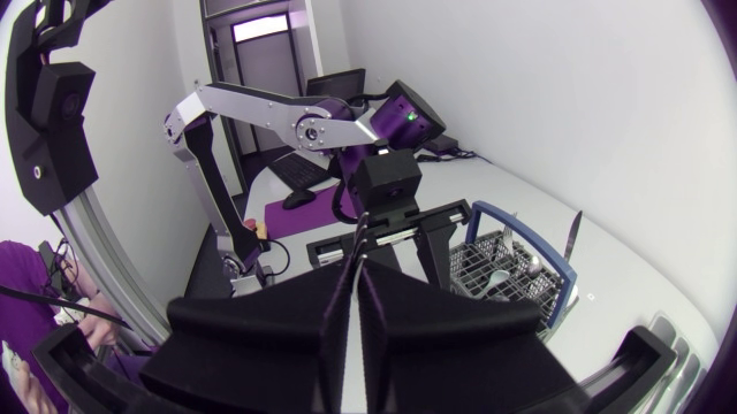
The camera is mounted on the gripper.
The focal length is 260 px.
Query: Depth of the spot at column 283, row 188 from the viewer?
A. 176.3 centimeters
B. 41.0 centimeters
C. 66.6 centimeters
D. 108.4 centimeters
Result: D.
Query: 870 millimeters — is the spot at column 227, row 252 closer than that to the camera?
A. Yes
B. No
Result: A.
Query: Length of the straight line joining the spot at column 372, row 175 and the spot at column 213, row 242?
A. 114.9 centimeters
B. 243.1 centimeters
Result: B.
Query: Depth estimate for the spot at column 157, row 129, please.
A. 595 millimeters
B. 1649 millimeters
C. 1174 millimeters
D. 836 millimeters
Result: B.
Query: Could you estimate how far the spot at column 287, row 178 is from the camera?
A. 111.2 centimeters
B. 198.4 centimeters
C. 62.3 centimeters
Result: A.
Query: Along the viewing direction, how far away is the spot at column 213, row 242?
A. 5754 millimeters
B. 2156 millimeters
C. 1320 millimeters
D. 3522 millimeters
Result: B.
